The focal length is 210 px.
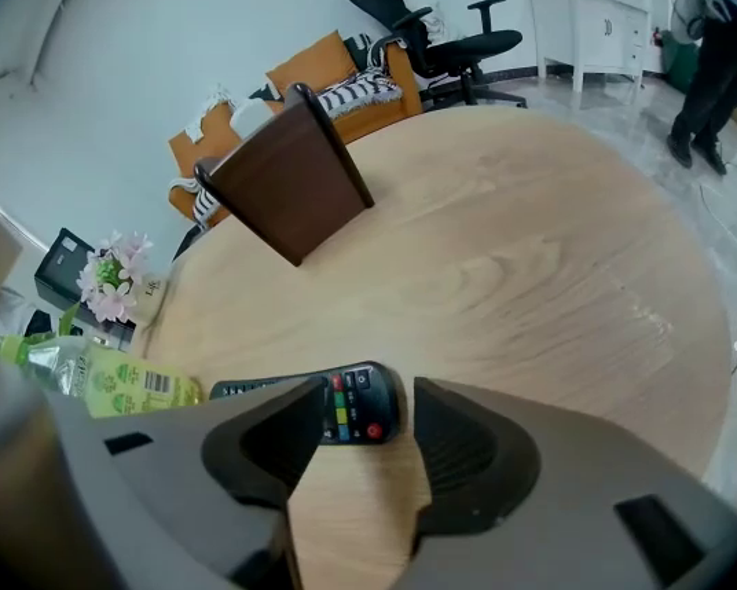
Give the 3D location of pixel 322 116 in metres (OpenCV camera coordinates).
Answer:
(-0.033, -0.128, 0.116)

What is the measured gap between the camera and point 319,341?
0.151 metres

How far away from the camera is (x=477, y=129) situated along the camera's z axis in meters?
0.184

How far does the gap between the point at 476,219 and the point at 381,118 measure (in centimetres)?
108.2

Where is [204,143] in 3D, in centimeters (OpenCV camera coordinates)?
(-106.9, -95.7, 91.6)

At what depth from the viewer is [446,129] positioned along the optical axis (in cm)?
20.5

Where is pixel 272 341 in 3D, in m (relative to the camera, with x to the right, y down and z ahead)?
(-0.082, 0.041, 0.169)

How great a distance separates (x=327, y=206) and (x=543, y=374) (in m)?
0.197

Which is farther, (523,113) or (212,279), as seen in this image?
(212,279)

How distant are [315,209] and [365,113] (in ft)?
3.350

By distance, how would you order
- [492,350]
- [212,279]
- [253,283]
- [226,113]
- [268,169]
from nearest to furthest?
[492,350], [268,169], [253,283], [212,279], [226,113]

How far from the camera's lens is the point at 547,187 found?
125 mm

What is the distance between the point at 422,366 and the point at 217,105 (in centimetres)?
175.7

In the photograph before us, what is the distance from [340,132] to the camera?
0.875 m

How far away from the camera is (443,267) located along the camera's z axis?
13.7 cm

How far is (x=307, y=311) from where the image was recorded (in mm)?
168

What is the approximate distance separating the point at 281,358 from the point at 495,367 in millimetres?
150

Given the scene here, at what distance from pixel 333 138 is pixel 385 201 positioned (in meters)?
0.077

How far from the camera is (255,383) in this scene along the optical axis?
0.431 feet

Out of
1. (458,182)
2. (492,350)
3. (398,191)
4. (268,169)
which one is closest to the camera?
(492,350)

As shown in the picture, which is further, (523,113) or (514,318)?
(523,113)

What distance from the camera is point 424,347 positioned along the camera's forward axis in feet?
0.397

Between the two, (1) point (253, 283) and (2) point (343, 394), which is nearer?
(2) point (343, 394)
